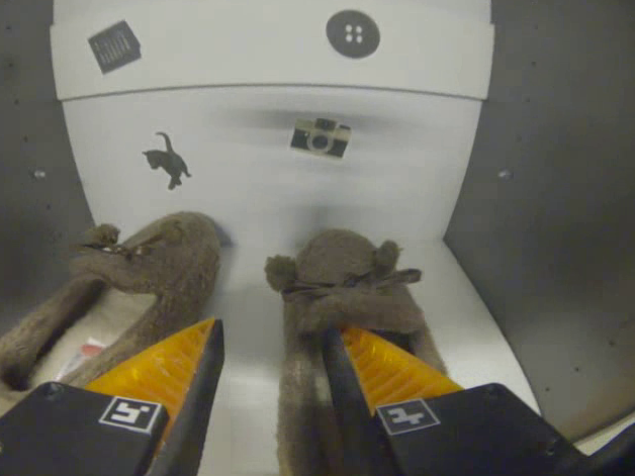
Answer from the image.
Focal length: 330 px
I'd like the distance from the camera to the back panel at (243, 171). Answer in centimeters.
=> 25.4 centimeters.
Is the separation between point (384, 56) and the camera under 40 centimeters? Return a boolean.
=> True
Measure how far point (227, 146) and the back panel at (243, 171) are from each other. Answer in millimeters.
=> 27 millimeters.
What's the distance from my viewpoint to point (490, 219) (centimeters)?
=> 25.2 centimeters.
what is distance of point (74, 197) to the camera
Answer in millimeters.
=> 237 millimeters.
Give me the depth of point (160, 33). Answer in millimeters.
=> 171 millimeters.
